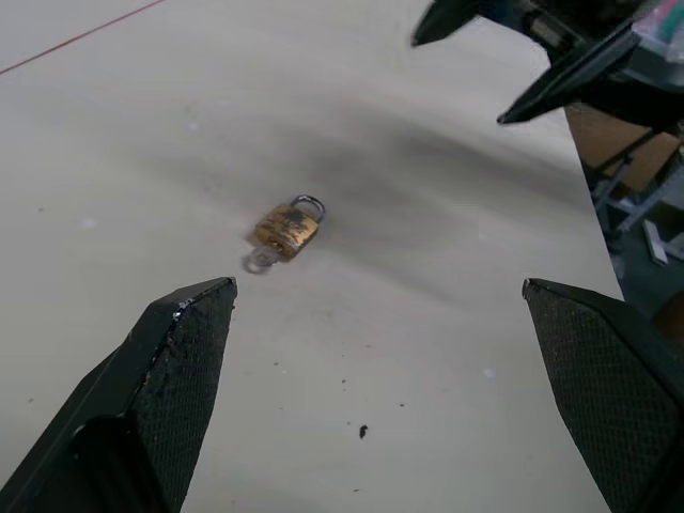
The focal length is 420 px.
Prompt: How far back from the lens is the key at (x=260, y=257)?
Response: 7.7 in

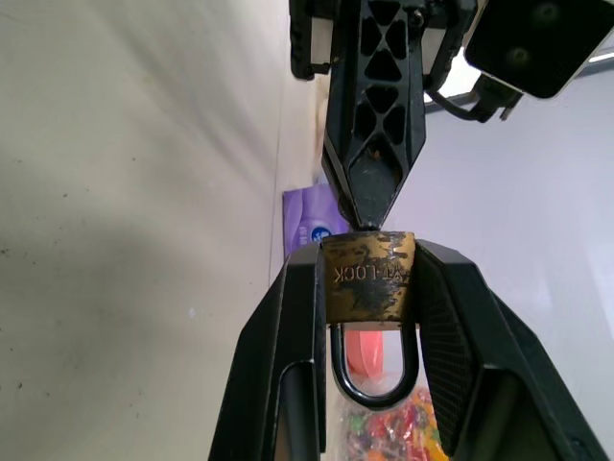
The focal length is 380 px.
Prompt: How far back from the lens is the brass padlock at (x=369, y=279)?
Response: 3.5 in

